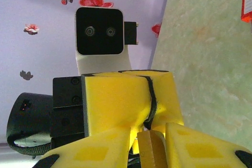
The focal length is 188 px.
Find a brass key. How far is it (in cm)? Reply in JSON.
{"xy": [153, 151], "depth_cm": 7.8}
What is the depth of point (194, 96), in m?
0.369
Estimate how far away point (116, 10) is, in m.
0.169
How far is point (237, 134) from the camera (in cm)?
25.1
